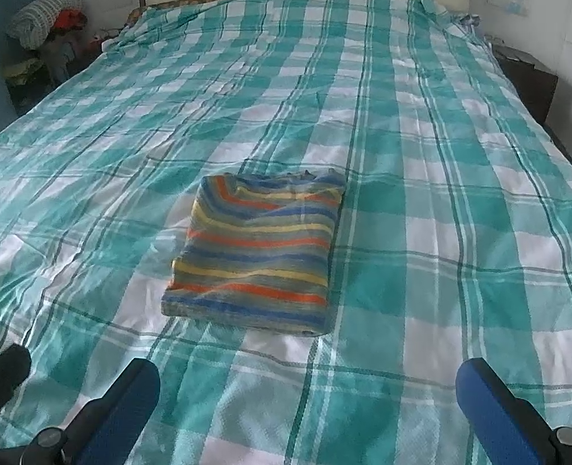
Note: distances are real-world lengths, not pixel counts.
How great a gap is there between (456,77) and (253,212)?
885mm

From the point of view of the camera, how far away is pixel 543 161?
1.908 ft

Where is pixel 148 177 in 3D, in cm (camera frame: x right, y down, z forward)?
(-24.6, -10.1, 59.1)

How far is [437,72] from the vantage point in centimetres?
98.6

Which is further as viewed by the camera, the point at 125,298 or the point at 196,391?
the point at 125,298

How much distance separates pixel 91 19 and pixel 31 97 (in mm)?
622

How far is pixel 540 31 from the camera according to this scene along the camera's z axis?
1.321 metres

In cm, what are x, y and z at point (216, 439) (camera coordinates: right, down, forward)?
(-6.8, 19.4, 28.5)

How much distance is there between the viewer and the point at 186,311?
0.385m

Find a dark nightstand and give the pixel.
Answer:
(531,88)

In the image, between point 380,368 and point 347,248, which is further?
point 347,248

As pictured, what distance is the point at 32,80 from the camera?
1.530 m

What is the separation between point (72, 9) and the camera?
1516 mm

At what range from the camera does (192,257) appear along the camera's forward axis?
1.383 feet

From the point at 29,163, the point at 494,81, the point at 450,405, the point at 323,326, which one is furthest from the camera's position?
the point at 494,81

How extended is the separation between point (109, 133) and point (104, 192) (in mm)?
284

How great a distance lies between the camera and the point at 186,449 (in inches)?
10.95

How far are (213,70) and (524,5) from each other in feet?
5.538
